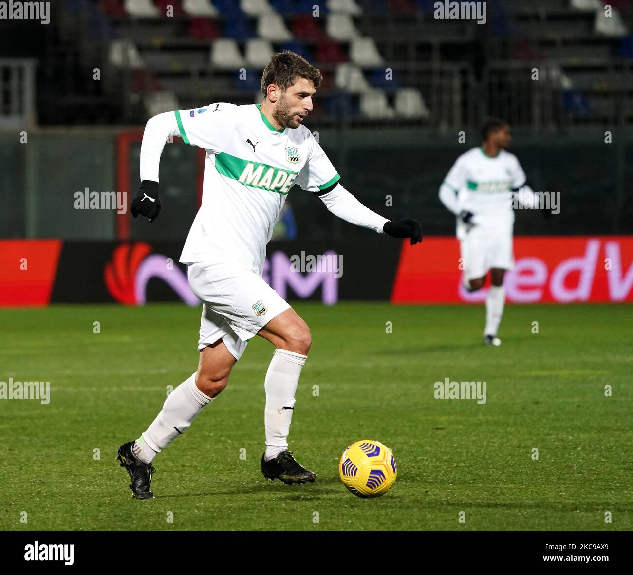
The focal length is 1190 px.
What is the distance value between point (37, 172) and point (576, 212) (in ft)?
27.6

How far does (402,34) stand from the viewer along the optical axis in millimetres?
22344

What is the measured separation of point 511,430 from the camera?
736 cm

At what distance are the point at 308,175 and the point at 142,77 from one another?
16.1 meters

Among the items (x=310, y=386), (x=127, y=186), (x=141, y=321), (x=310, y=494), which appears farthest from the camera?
(x=127, y=186)

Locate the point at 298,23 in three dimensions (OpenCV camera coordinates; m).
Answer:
(-0.36, -5.19, 23.33)

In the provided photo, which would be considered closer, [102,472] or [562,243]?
[102,472]

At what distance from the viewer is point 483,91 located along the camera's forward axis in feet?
61.4

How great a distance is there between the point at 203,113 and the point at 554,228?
12670 mm

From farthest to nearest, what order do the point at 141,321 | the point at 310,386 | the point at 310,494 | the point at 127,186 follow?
the point at 127,186 → the point at 141,321 → the point at 310,386 → the point at 310,494

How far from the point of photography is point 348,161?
725 inches

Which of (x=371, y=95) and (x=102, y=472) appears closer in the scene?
(x=102, y=472)

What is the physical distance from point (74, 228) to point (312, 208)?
146 inches

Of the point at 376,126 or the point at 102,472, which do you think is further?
the point at 376,126

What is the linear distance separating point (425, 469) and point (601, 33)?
1826cm

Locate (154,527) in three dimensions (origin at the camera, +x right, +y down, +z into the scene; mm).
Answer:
(-665, 981, 4852)

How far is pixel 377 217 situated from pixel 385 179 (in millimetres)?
12217

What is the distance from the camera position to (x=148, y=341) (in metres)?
13.0

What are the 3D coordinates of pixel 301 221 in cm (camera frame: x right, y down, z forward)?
(-24, -102, 1841)

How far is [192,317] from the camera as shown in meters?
16.0

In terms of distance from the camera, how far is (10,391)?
9359 mm

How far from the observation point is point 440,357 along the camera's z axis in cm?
1123

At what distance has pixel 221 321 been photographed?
562 centimetres
